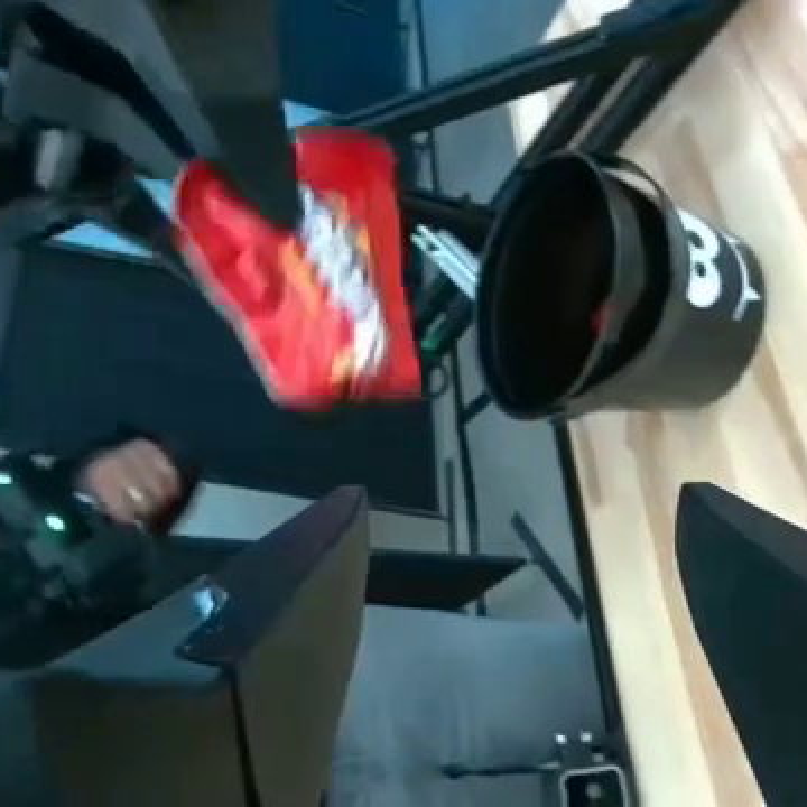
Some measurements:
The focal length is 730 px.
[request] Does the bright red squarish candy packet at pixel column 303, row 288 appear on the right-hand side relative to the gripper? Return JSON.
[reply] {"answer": false}
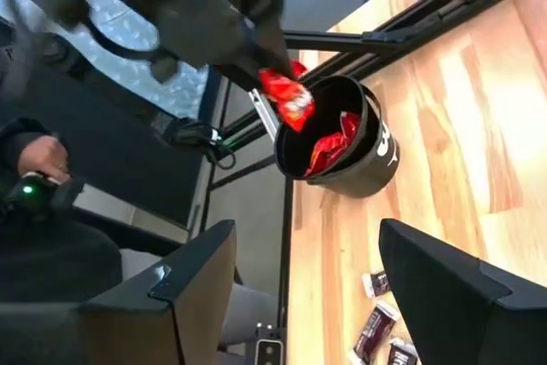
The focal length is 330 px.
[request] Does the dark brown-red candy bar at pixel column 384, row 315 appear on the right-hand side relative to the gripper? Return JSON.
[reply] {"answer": true}
